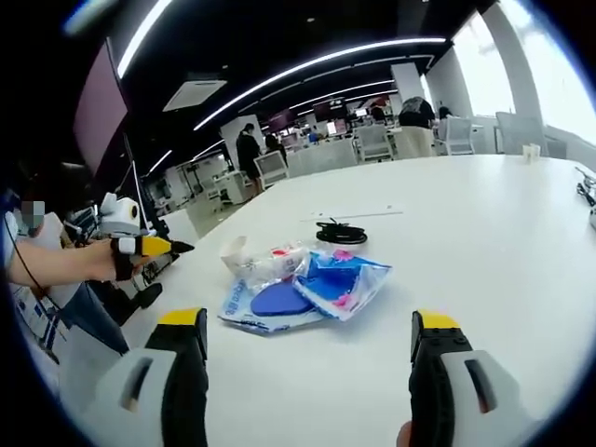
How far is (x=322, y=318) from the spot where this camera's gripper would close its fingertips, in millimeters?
137

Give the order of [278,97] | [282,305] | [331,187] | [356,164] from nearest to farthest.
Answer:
[282,305] → [331,187] → [356,164] → [278,97]

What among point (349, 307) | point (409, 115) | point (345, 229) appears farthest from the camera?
point (409, 115)

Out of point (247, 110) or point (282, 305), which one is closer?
point (282, 305)

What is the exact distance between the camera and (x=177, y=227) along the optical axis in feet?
6.035

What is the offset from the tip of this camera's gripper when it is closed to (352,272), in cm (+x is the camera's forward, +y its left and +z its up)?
(11.0, -4.6, -0.2)

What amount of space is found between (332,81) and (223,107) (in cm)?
311.5

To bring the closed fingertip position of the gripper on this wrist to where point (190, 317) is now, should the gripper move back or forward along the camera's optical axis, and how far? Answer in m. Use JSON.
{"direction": "back", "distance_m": 0.040}

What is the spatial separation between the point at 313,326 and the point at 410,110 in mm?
2583

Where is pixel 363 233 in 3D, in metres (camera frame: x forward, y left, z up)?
(0.395, -0.117, -0.014)

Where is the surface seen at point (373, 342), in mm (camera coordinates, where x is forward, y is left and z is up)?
(198, -81, -140)

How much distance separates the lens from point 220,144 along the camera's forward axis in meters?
5.083

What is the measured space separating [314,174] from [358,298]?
100.4cm

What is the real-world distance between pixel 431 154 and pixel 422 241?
8.052 ft

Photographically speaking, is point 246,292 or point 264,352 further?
point 246,292

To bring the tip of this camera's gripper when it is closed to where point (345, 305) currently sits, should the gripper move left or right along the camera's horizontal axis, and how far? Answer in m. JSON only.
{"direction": "right", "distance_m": 0.034}

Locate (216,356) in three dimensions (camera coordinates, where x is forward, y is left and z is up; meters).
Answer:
(0.231, 0.140, -0.200)

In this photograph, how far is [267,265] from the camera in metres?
0.329

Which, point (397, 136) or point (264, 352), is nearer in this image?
point (264, 352)

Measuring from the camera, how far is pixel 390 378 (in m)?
0.148

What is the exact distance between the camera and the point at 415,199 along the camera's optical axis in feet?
1.586

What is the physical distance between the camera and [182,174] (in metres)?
4.867

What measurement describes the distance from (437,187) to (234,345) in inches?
25.71

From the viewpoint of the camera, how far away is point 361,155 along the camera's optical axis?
2.984 meters

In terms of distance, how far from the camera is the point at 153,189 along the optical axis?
4.322 metres

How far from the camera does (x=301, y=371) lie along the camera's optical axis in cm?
19.0

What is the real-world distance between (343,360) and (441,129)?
303.3cm
